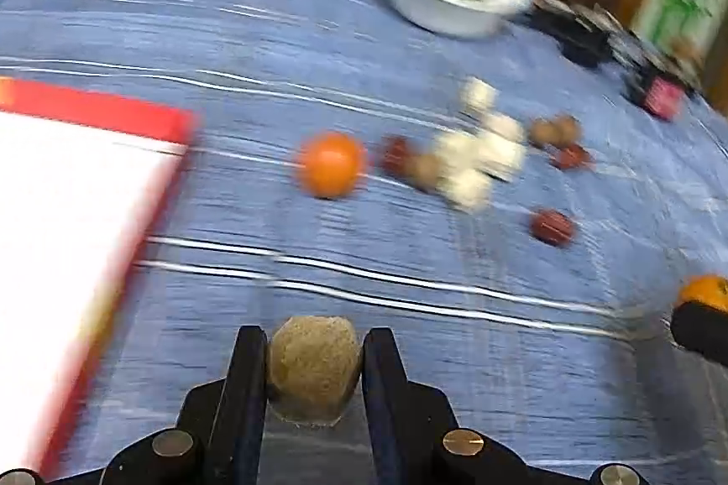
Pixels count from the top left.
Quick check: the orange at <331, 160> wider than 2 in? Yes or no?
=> No
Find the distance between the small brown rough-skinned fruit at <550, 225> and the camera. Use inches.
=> 10.1
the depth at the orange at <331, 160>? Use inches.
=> 9.7
